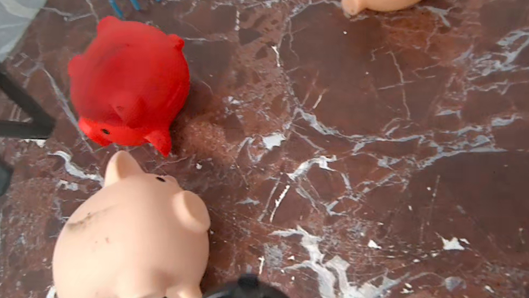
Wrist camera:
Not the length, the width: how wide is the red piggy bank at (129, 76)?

11.3 centimetres

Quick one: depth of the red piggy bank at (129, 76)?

32.7 centimetres

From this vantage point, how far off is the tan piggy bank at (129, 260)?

23.6 centimetres

